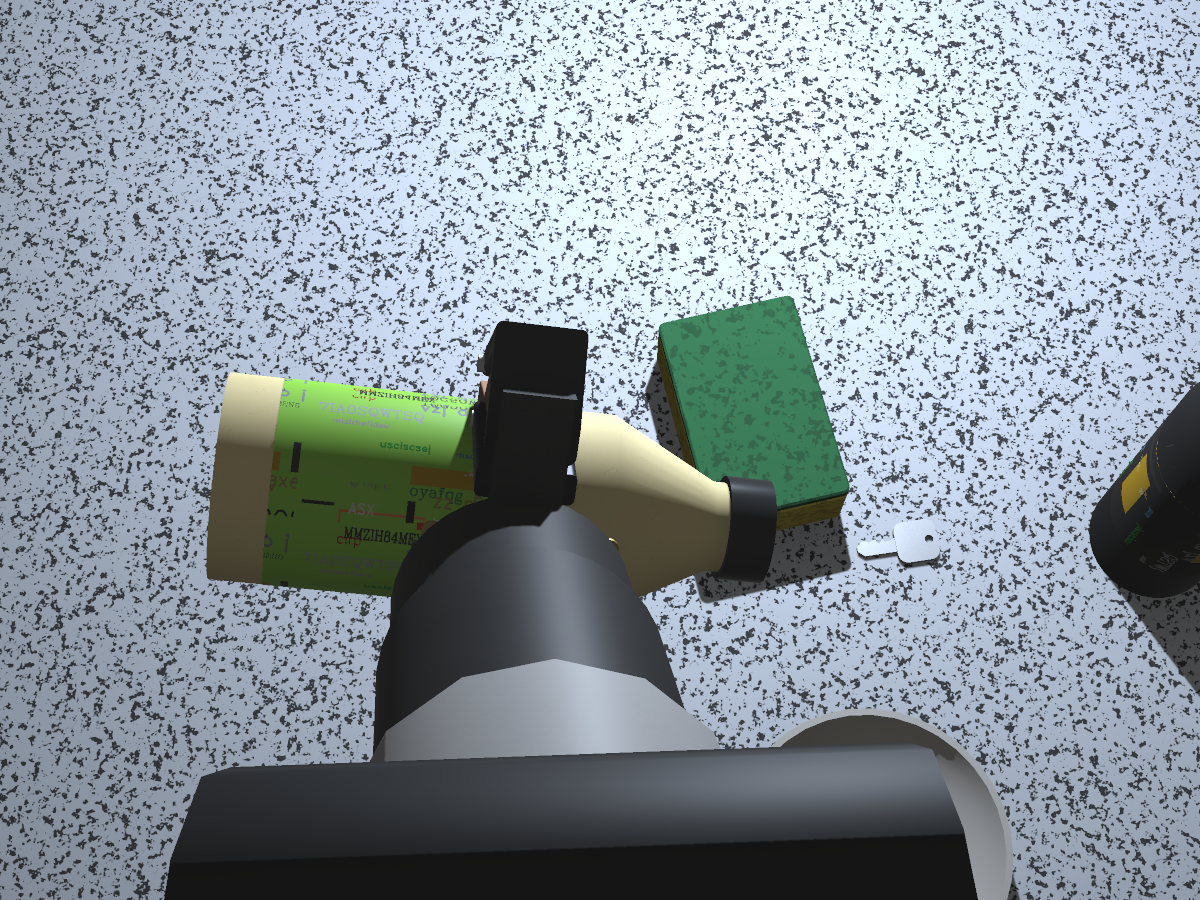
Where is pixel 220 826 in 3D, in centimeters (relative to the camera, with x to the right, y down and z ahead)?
(-5.2, 5.2, 25.1)

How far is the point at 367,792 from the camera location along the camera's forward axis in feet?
0.849

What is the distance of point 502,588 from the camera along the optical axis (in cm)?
37.4

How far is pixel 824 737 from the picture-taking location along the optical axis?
828mm

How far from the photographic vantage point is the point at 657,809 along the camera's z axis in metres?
0.252

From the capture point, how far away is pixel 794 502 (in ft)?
2.761

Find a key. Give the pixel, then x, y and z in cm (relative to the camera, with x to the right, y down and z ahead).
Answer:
[906, 543], at (14.6, 4.5, 87.3)

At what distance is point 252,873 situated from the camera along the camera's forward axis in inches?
9.52

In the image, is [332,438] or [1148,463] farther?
[1148,463]

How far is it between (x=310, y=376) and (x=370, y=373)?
0.098ft

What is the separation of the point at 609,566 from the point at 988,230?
0.569 meters

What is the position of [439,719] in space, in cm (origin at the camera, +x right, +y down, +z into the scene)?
(-2.8, 4.7, 31.6)

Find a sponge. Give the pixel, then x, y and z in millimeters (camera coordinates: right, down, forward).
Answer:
(754, 405), at (73, -21, 858)

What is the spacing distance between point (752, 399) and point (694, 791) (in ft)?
2.000

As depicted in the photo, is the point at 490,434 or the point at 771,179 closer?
the point at 490,434

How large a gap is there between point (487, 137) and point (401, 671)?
2.040 feet

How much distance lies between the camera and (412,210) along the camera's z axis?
93.7 cm

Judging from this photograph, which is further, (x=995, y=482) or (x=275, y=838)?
(x=995, y=482)

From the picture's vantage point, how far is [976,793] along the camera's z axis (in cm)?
81.7
